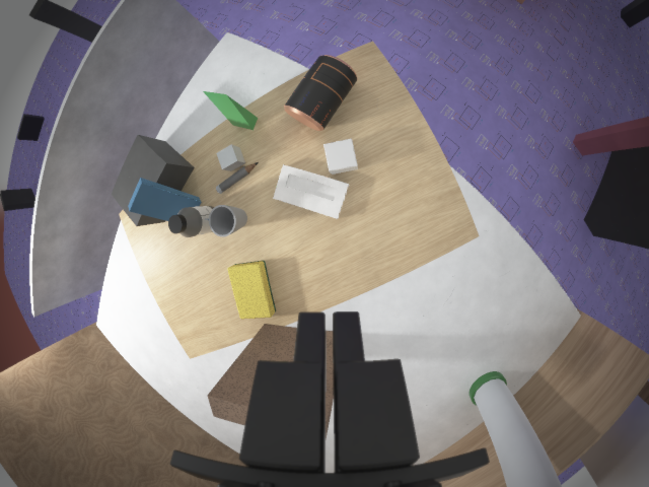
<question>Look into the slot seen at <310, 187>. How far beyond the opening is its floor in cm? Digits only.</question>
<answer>0.6</answer>
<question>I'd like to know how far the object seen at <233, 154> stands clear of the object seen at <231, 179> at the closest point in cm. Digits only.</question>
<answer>0.7</answer>
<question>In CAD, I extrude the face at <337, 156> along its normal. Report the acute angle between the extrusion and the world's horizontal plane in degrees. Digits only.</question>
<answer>90</answer>
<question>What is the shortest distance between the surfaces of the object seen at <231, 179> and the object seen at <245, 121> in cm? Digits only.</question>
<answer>6.4</answer>
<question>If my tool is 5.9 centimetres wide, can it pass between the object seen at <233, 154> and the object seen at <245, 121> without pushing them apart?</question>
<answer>no</answer>
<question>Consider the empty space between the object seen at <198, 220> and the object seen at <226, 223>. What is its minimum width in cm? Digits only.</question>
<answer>1.3</answer>
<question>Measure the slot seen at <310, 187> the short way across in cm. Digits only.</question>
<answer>2.2</answer>
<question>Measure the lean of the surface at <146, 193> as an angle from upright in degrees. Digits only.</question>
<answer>28</answer>
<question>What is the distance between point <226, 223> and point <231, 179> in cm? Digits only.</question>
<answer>8.0</answer>
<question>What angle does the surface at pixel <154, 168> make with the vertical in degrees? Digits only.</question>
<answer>90</answer>
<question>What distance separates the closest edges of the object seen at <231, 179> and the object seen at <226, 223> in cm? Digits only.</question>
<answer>3.6</answer>
